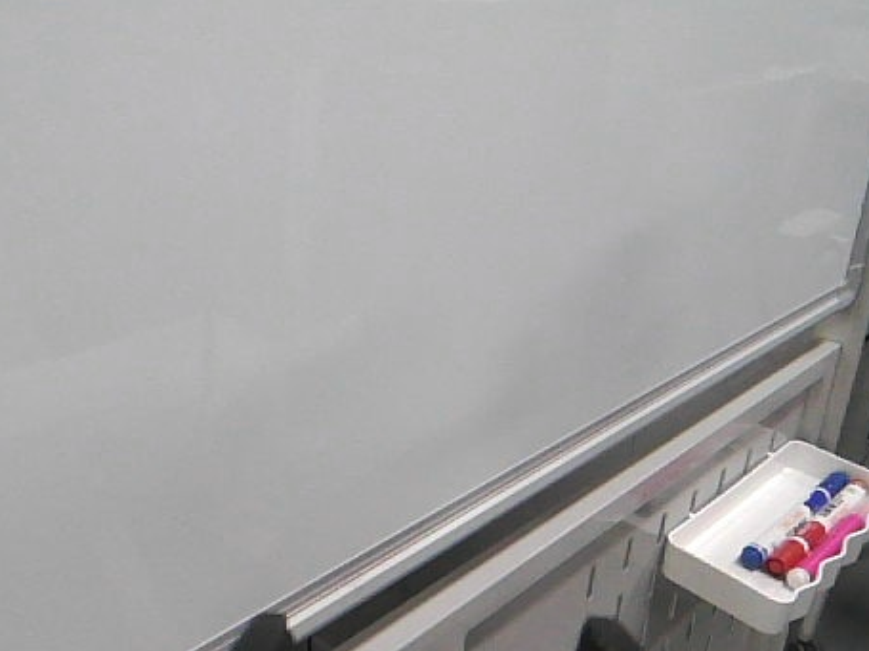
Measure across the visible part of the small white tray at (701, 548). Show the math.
Actual span ≈ 9.5 cm
Opposite edges: (734, 484), (835, 578)
Apparent span = √((835 − 734)² + (578 − 484)²) = 138 px
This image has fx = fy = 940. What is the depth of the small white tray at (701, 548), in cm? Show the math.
Depth = focal length × actual span ÷ apparent span = 940 × 9.5 ÷ 138 = 64.7 cm
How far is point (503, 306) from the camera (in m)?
0.379
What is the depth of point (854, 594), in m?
1.723
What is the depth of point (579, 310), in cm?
42.7
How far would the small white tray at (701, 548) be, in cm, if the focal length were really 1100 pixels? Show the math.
Depth = focal length × actual span ÷ apparent span = 1100 × 9.5 ÷ 138 = 75.7 cm
